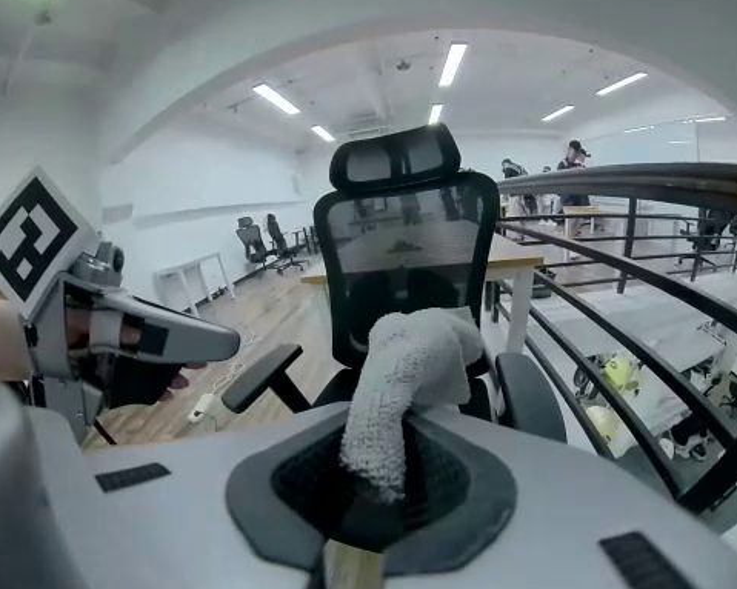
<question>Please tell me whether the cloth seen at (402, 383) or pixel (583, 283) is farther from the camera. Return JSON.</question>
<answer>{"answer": "pixel (583, 283)"}</answer>
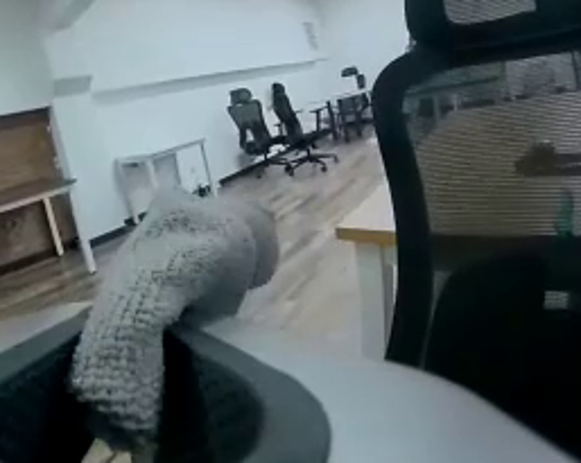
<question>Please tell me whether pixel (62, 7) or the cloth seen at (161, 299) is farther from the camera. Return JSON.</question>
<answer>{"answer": "pixel (62, 7)"}</answer>
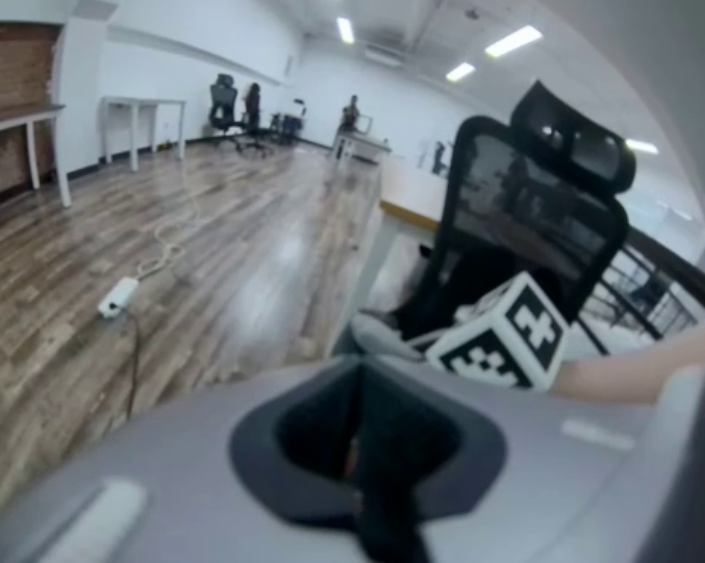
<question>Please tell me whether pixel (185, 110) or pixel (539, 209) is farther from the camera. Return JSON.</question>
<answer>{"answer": "pixel (185, 110)"}</answer>
